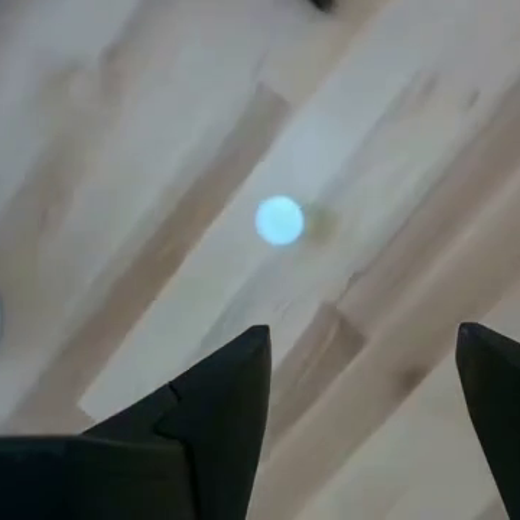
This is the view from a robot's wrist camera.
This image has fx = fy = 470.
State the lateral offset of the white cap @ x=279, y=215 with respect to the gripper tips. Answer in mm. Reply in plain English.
The sideways correction needed to align the end effector with the white cap @ x=279, y=215 is 33 millimetres left.
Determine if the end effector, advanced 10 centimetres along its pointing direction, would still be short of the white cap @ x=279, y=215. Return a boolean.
True
